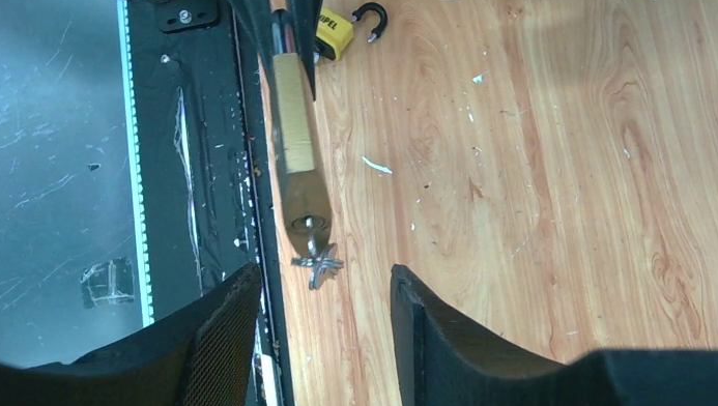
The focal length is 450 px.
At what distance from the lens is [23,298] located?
1.495ft

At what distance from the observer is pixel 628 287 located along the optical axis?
0.417m

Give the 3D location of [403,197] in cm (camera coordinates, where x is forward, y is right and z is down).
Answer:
(44.6, 4.4, -0.5)

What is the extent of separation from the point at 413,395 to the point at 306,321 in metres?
0.351

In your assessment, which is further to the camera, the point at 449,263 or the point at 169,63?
the point at 169,63

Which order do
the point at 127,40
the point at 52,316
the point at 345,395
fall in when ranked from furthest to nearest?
the point at 127,40
the point at 52,316
the point at 345,395

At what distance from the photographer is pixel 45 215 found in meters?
0.468

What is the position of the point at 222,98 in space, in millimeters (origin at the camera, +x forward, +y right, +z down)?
(477, -147, -112)

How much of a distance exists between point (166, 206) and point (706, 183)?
0.530 metres

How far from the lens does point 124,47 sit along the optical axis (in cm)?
49.3

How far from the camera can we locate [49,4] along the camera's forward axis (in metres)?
0.509

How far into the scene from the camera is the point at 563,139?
443 mm

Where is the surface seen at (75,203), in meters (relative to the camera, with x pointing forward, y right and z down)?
(0.468, -0.306, 0.000)

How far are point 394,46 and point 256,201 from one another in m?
0.216

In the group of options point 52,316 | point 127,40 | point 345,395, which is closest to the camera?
point 345,395

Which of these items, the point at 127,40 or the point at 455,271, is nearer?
the point at 455,271

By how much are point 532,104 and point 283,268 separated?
0.298 meters

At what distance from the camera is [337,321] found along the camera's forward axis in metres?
0.432

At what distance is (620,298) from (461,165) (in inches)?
7.53

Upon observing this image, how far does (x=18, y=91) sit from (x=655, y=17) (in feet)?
2.252

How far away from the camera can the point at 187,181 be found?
461 millimetres

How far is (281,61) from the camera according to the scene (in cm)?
15.4

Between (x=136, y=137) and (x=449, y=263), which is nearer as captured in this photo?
(x=449, y=263)
